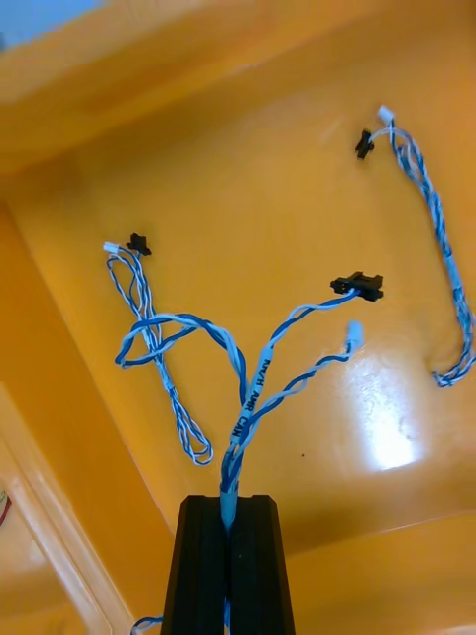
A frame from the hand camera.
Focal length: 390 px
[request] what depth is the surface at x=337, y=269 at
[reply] 22 centimeters.
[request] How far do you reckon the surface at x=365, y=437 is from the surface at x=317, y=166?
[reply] 17 centimeters.
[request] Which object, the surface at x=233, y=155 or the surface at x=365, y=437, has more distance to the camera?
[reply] The surface at x=365, y=437.
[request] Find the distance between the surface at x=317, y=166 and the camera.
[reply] 21 centimeters.
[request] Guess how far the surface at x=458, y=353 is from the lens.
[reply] 23 centimeters.
